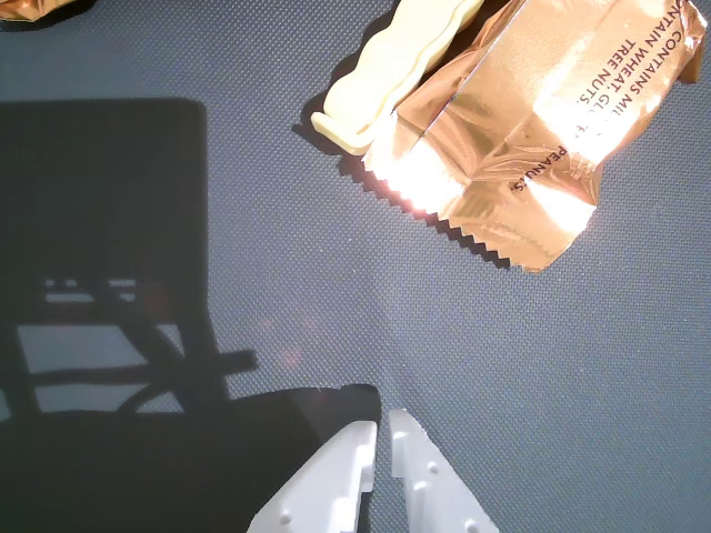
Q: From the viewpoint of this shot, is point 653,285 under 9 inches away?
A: Yes
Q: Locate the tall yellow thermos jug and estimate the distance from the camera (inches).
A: Not in the image
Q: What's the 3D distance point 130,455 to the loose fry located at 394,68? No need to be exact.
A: About 4 inches
